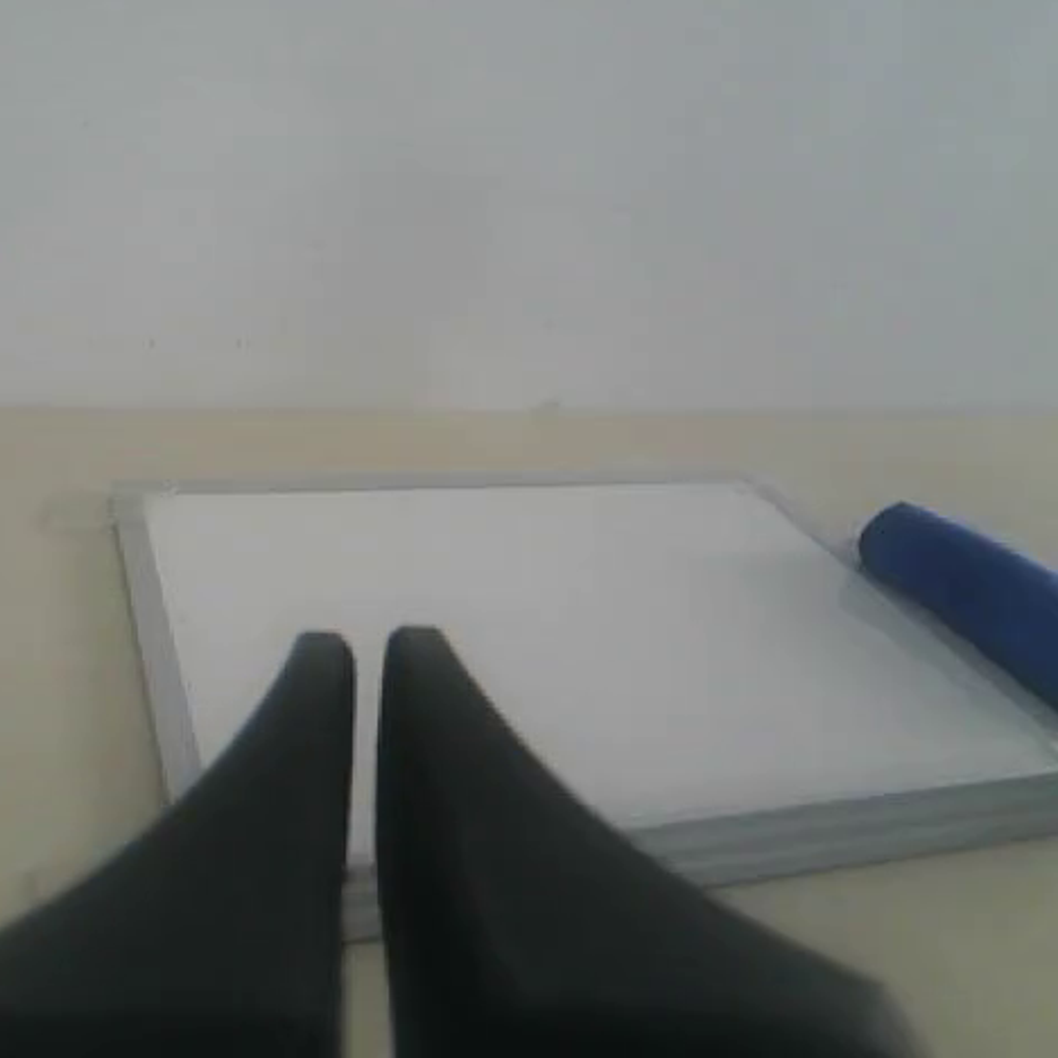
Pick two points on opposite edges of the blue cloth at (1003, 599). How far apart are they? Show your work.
Actual size ≈ 5.1 cm
Edges: (970, 646), (1032, 560)
Size in pixels = √((1032 − 970)² + (646 − 560)²) = 106 px
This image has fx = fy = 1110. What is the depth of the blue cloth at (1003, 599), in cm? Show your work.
Depth = focal length × actual size ÷ size in pixels = 1110 × 5.1 ÷ 106 = 53.4 cm
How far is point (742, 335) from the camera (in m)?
0.769
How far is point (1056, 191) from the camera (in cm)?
75.3
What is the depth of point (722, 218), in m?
0.707
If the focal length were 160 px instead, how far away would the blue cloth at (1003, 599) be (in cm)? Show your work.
Depth = focal length × actual size ÷ size in pixels = 160 × 5.1 ÷ 106 = 7.7 cm
